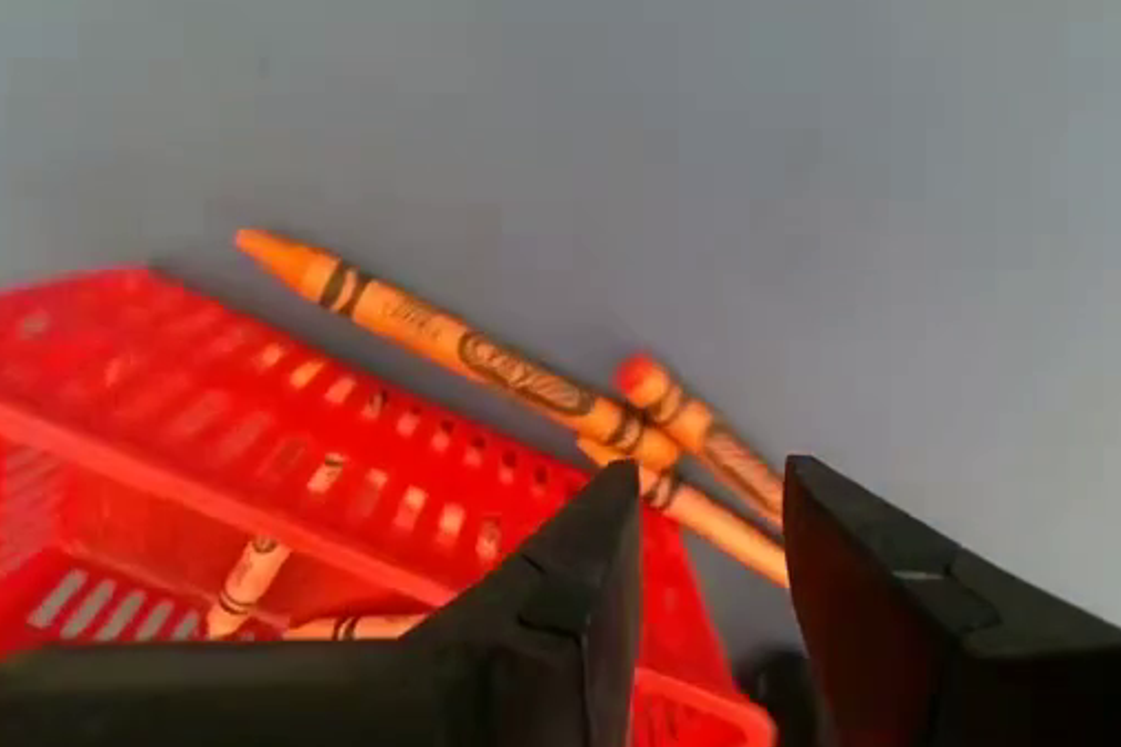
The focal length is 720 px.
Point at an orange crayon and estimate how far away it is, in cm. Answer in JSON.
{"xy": [326, 281], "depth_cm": 13.3}
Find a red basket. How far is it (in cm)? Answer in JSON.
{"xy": [144, 418], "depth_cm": 10.4}
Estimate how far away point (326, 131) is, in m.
0.121
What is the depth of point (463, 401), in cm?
14.9
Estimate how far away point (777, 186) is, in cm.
12.2
